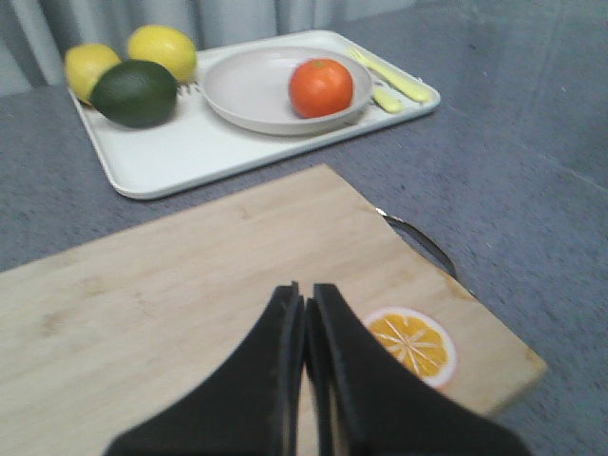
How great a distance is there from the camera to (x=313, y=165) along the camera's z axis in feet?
1.507

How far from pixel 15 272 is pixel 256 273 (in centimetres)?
16.6

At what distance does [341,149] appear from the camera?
48.3cm

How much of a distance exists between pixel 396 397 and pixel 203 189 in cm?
37.6

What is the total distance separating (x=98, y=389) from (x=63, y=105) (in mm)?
391

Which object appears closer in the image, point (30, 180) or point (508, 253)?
point (508, 253)

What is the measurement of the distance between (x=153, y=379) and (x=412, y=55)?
1.895 feet

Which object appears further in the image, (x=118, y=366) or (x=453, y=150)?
(x=453, y=150)

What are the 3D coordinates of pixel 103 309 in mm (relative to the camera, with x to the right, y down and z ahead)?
(-130, 66, 302)

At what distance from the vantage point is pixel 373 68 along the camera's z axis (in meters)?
0.618

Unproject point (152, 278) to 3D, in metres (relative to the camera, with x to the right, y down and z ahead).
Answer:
(-0.105, 0.050, 0.323)

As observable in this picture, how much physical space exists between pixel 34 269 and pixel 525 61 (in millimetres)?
655

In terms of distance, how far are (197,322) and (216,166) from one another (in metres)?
0.191

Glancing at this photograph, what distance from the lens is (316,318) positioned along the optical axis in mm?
107

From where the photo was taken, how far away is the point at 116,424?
9.69 inches

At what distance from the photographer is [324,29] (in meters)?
0.767

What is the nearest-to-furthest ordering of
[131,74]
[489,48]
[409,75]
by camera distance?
[131,74], [409,75], [489,48]

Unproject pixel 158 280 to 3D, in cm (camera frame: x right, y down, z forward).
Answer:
(-10.1, 5.1, 32.1)

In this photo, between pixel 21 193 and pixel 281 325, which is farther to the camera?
pixel 21 193

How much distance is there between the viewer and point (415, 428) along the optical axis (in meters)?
0.062

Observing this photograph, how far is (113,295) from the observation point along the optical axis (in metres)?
0.310

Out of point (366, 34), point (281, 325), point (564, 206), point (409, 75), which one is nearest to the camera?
point (281, 325)

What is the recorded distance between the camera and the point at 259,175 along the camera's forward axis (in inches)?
17.59
